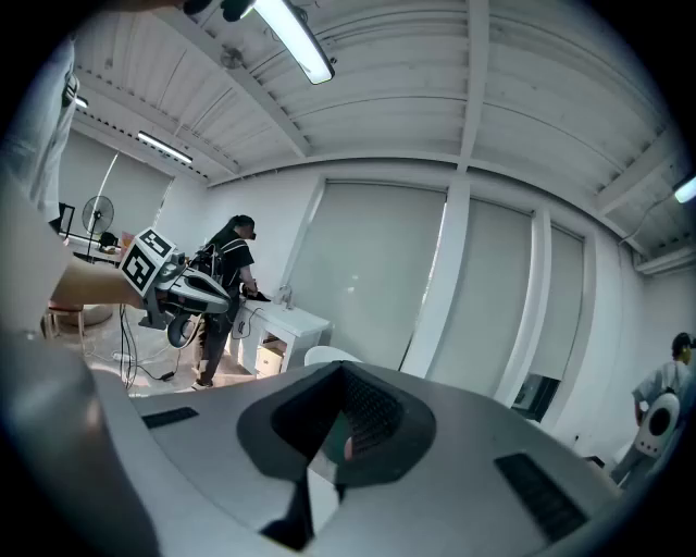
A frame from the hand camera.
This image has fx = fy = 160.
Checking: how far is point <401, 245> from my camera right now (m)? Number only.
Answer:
1.54
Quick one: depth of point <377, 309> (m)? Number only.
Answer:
1.56
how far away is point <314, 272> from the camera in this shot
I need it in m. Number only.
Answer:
1.87
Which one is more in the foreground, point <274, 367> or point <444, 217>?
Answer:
point <274, 367>
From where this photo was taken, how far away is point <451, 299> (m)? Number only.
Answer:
1.20
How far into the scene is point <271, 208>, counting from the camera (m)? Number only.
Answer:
2.16
